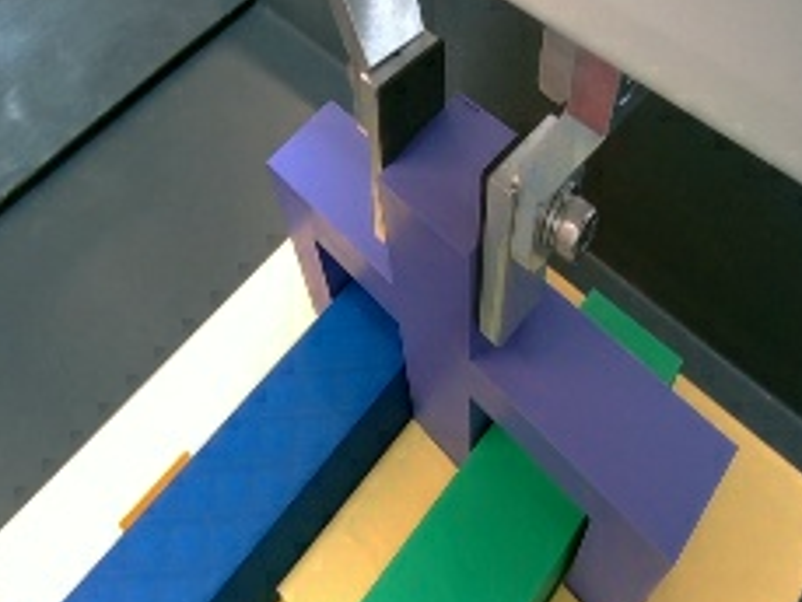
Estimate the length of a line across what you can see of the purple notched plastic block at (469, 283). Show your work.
Physical size: about 15.8 cm
Endpoints: (327, 106), (681, 545)
Size in pixels = sqrt((681 - 327)^2 + (545 - 106)^2) = 564 px
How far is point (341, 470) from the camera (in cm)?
19.6
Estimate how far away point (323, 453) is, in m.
0.186
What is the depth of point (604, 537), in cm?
14.5
